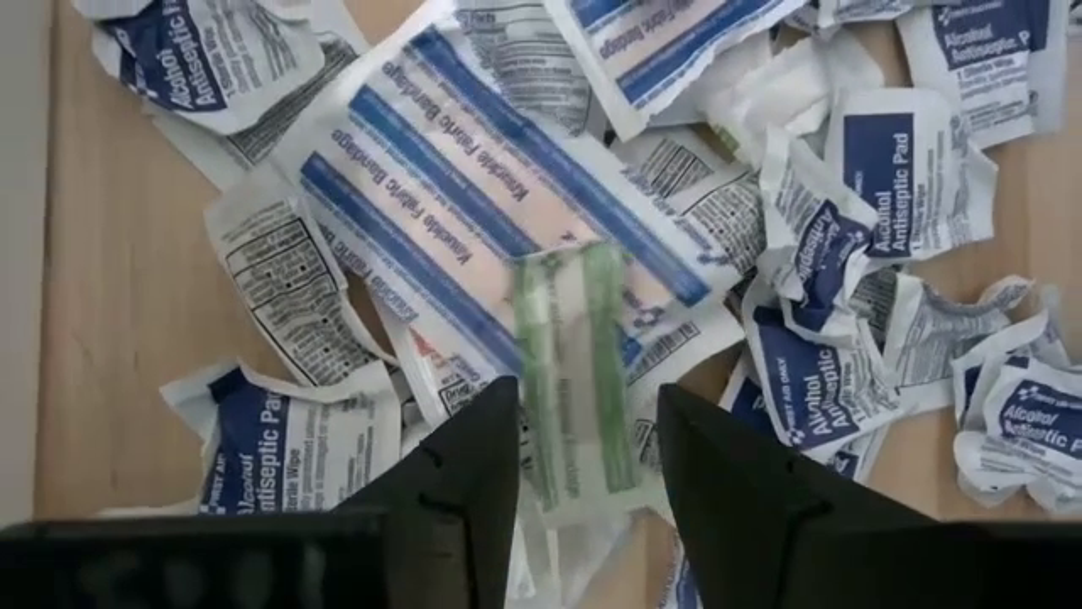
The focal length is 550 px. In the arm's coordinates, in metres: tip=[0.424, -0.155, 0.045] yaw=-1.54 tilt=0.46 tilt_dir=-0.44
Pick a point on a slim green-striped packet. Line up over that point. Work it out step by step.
Slim green-striped packet: pixel (570, 371)
Where the gripper would land: (583, 401)
Gap right in the picture ≈ -0.003 m
Gap up in the picture ≈ 0.006 m
Picture right, in the arm's axes = (cos(yaw), sin(yaw)) = (cos(-1.54), sin(-1.54)) = (0.031, -1.000)
Picture up, in the arm's axes = (-sin(yaw), cos(yaw)) = (1.000, 0.031)
Move = gap right · picture right + gap up · picture up = -0.003 · (0.031, -1.000) + 0.006 · (1.000, 0.031) = (0.006, 0.003) m
Target = tip + move = (0.424, -0.155) + (0.006, 0.003) = (0.430, -0.152) m
Distance to move = √(0.006² + 0.003²) = 0.007 m
Lined up to begin with (within 0.02 m)? 0.007 < 0.02, so yes
